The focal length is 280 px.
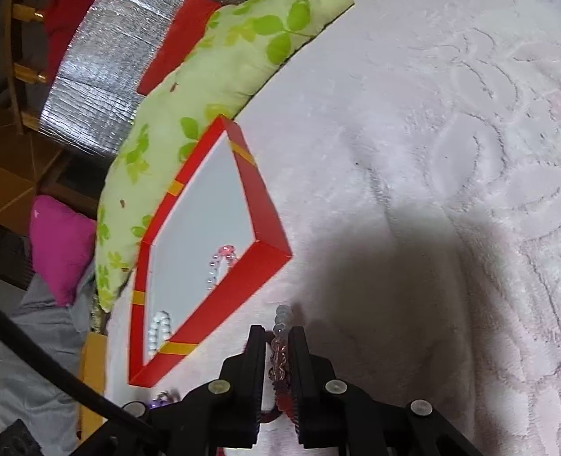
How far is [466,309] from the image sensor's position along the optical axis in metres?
0.090

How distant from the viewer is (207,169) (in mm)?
369

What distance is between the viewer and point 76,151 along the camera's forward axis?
0.931m

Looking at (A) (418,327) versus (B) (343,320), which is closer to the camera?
(A) (418,327)

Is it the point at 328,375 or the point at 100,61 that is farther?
the point at 100,61

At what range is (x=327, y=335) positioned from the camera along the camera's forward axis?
13.5 cm

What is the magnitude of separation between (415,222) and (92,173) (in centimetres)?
126.2

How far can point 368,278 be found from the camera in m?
0.133

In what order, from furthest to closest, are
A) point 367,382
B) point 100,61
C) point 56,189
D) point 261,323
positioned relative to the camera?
1. point 56,189
2. point 100,61
3. point 261,323
4. point 367,382

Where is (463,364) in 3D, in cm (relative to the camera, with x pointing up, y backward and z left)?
(-5.0, -8.0, -7.2)

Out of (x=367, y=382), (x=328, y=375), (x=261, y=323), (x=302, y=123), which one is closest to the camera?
(x=328, y=375)

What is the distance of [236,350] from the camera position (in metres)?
0.182

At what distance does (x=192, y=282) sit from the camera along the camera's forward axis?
0.271 m

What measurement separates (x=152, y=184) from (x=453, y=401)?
1.666 ft

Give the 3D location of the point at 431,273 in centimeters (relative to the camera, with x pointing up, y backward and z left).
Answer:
(-1.9, -10.9, -6.7)

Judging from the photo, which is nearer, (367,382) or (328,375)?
(328,375)

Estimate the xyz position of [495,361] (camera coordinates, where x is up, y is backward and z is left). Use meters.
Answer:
(-0.047, -0.072, -0.082)

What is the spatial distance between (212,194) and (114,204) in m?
0.342

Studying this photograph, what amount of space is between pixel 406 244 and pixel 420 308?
0.033 meters

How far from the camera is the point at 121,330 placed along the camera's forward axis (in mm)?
483

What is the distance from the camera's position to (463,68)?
135 millimetres

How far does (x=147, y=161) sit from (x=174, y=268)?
243mm

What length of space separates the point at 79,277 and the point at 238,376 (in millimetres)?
1039
